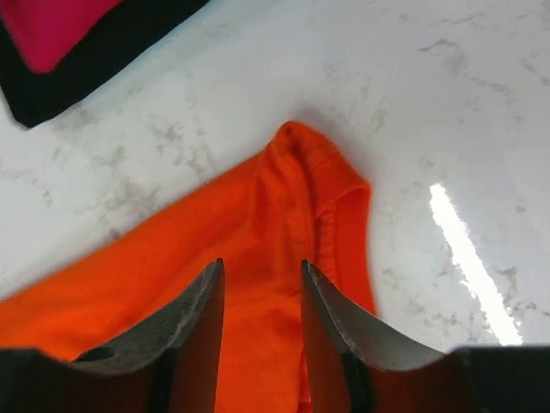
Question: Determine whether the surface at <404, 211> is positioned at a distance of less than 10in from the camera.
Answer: yes

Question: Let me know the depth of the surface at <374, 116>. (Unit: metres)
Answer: 0.204m

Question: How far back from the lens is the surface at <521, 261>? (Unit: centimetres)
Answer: 19.6cm

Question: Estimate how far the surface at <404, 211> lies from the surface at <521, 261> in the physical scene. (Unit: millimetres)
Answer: 57mm

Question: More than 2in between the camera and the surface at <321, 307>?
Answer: yes

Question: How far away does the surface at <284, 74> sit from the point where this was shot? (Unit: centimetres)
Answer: 21.3cm

